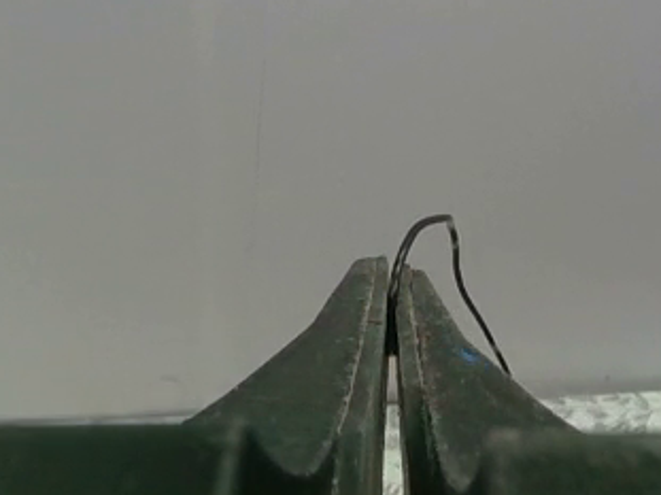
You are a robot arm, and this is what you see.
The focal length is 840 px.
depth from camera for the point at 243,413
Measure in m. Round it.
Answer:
That's 0.08m.
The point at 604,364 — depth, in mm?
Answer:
748mm from the camera.
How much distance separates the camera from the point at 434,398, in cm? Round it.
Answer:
That's 9cm.
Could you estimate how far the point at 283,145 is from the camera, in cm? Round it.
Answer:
It's roughly 56cm from the lens.
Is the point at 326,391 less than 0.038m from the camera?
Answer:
nope
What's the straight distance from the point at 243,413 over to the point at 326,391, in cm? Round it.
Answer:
Somewhere around 1cm.
